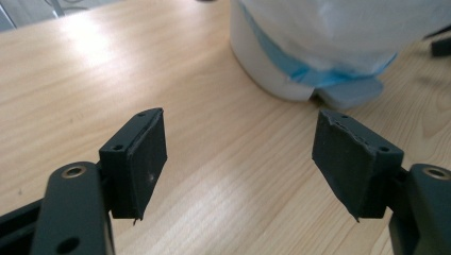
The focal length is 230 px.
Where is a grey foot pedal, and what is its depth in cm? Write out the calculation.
Position in the image: (352, 92)
Opposite edges: (324, 101), (382, 86)
Apparent size = √((382 − 324)² + (101 − 86)²) = 60 px
Actual size ≈ 6.6 cm
Depth = focal length × actual size ÷ apparent size = 230 × 6.6 ÷ 60 = 25.3 cm
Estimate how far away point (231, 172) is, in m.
0.210
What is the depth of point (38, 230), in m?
0.051
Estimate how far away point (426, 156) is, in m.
0.228
